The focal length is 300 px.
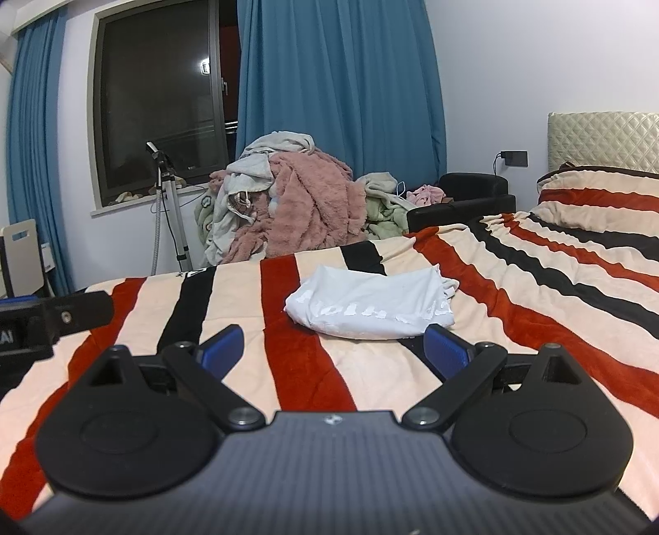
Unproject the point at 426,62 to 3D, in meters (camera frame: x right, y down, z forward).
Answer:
(0.654, -1.338, 1.801)

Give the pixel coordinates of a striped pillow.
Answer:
(597, 198)

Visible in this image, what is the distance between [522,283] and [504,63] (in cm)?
144.4

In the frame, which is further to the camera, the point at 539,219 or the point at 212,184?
the point at 212,184

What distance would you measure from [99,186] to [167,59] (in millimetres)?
939

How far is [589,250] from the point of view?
1.984ft

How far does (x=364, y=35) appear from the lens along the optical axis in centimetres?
164.6

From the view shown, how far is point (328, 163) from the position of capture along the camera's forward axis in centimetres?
142.5

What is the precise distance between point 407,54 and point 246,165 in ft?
4.536

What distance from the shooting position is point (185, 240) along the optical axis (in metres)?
1.502

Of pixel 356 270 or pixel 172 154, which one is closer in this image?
pixel 356 270

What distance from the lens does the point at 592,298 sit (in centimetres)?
39.1

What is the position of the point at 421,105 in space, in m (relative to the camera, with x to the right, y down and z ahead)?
(0.606, -1.004, 1.885)

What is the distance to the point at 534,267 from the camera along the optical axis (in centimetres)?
57.6

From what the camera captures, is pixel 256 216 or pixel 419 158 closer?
pixel 256 216

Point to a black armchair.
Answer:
(466,198)

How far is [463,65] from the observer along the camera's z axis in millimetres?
1568

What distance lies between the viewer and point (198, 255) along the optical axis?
61.79 inches

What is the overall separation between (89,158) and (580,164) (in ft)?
8.529
